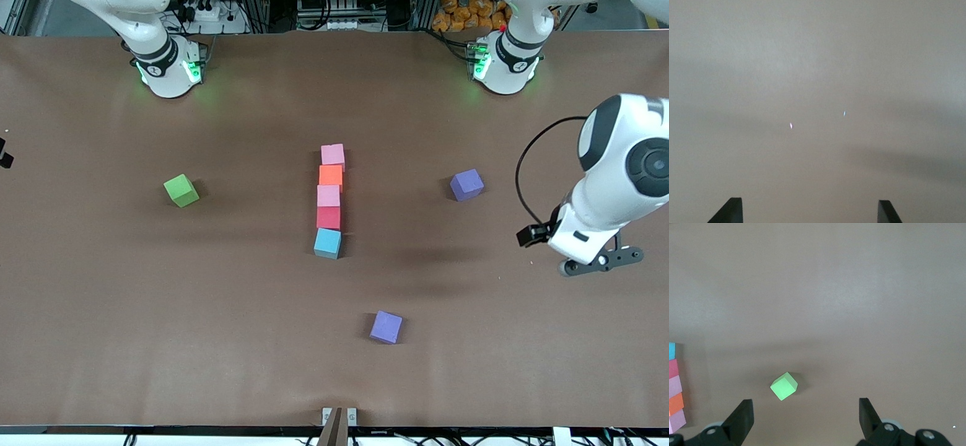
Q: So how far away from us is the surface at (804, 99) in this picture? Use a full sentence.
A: Looking through the camera, the surface at (804, 99) is about 41.6 cm away.
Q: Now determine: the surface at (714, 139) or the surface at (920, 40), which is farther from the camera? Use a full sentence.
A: Of the surface at (714, 139) and the surface at (920, 40), the more remote from the camera is the surface at (714, 139).
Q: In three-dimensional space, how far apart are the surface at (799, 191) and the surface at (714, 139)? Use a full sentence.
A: The surface at (714, 139) lies at a distance from the surface at (799, 191) of about 19.4 cm.
